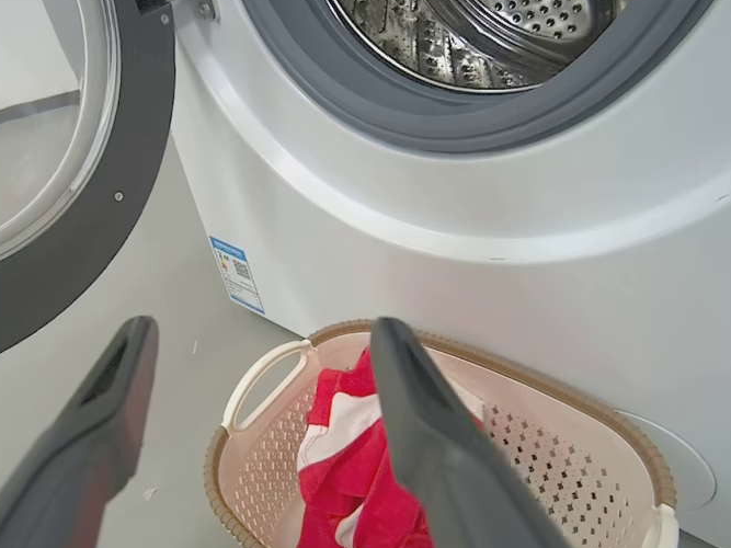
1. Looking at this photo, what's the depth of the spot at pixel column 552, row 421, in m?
About 0.433 m
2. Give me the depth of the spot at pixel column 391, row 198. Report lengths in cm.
About 44.0 cm
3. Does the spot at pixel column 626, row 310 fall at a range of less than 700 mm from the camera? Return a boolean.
True
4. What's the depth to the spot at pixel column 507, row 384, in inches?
About 17.6 in
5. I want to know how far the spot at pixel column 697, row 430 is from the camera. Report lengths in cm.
About 38.5 cm
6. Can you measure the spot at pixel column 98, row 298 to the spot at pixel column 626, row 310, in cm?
About 69.7 cm
